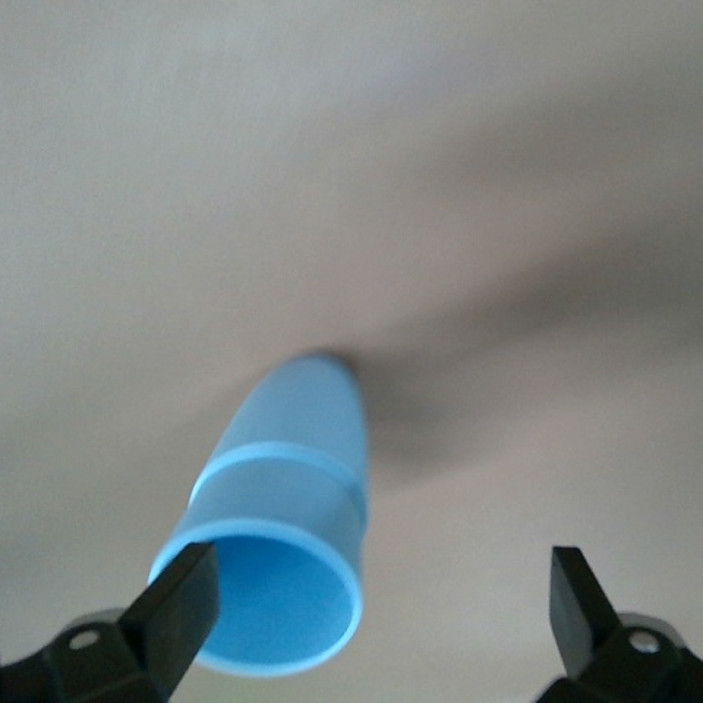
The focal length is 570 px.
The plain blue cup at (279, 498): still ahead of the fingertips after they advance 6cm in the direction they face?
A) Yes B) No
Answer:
B
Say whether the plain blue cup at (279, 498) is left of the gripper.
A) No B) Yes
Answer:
B
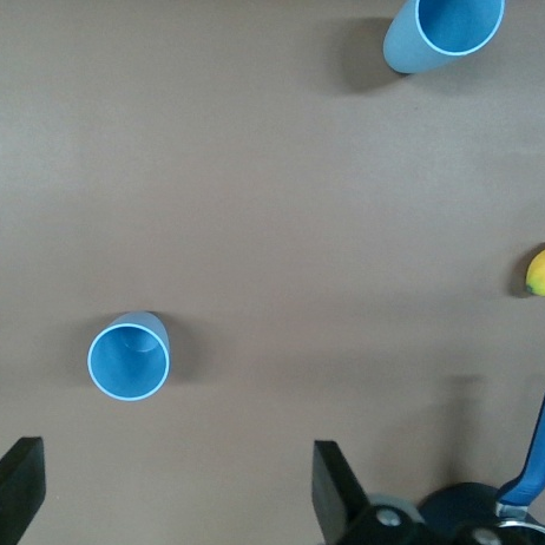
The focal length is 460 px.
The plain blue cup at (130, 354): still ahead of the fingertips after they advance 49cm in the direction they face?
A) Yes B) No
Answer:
B
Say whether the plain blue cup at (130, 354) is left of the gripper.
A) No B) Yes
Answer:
B
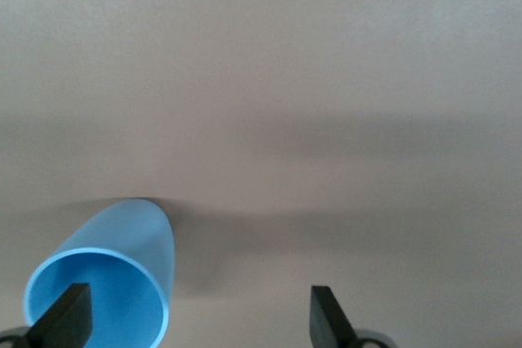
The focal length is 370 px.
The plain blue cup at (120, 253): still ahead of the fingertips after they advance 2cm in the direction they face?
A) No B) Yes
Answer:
B
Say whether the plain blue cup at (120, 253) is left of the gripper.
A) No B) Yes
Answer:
B
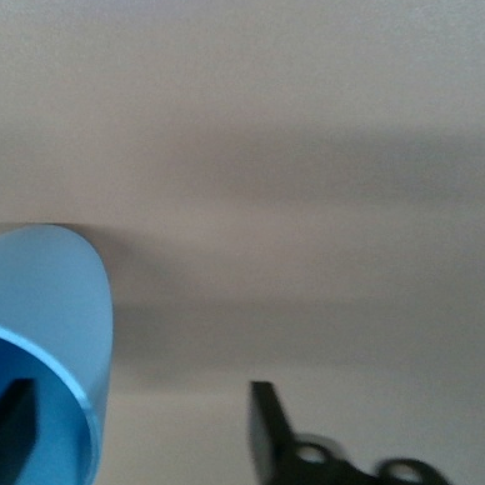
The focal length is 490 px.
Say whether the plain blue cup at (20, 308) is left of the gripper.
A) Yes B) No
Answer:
A
